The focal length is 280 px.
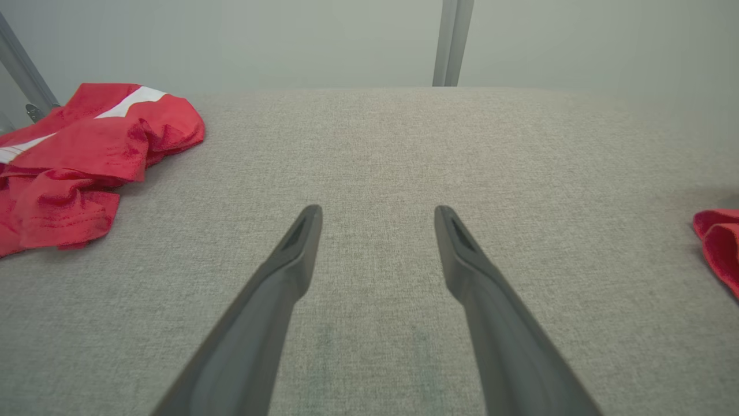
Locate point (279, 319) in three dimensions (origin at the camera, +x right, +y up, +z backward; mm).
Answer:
(-23, -31, -71)

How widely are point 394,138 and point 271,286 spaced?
0.225m

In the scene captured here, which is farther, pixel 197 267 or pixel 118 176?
pixel 118 176

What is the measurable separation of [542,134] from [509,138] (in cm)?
4.0

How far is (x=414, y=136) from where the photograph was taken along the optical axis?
279 mm

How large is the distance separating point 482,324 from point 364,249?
0.391 feet

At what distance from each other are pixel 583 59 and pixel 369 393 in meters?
0.897

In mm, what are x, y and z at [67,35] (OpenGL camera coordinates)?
(-687, 371, -594)

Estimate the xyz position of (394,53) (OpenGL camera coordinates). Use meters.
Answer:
(0.061, 0.341, -0.659)

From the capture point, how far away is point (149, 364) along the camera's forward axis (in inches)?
5.42

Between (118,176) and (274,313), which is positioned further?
(118,176)

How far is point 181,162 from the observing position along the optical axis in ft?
0.834

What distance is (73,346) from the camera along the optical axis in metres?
0.142

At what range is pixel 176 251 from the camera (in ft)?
0.599

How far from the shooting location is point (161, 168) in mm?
248

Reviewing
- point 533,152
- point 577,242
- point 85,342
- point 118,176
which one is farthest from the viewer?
point 533,152

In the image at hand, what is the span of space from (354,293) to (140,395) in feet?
0.377

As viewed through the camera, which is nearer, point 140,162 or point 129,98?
point 140,162

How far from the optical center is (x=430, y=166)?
0.243m

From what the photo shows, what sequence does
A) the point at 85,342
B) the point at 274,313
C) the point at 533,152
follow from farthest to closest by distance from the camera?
the point at 533,152 > the point at 85,342 > the point at 274,313

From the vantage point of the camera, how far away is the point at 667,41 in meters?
0.660

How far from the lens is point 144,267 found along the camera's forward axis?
0.573 feet

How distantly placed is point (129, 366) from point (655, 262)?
0.313 meters
